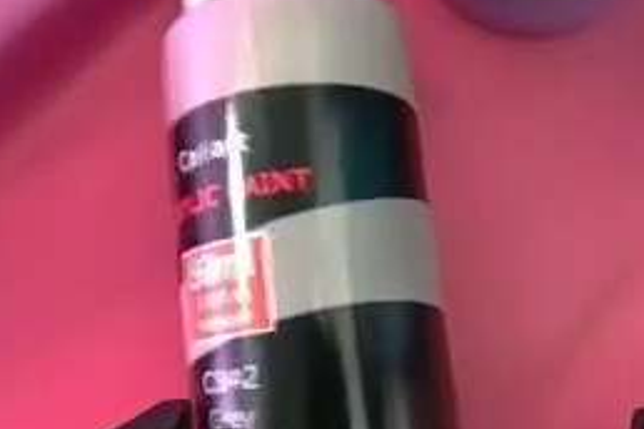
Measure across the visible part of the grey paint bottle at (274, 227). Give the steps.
Real size ≈ 3.2 cm
Opposite edges: (179, 237), (428, 212)
Size in the image = sqrt((428 - 179)^2 + (237 - 212)^2) = 250 px
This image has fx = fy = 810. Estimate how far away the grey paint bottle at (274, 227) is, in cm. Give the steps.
Distance from the camera = focal length * real size / size in the image = 810 * 3.2 / 250 = 10.4 cm
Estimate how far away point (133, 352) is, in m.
0.13
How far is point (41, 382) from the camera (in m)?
0.13
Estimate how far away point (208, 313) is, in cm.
9.9
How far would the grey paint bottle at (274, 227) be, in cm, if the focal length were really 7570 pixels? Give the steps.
Distance from the camera = focal length * real size / size in the image = 7570 * 3.2 / 250 = 96.9 cm
